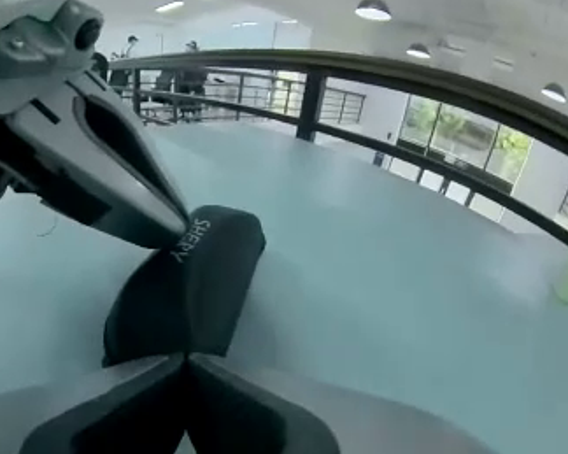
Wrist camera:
### Could you estimate how far the spot at column 78, row 316 is from the camera?
a) 139 mm
b) 225 mm
a)

### I need to know: is the spot at column 293, row 209 over 800 mm from the camera?
a) No
b) Yes
a)

### how far away is the spot at column 319, row 298 from the camera in this shot
a) 58 mm
b) 448 mm
c) 114 mm
d) 227 mm
d)

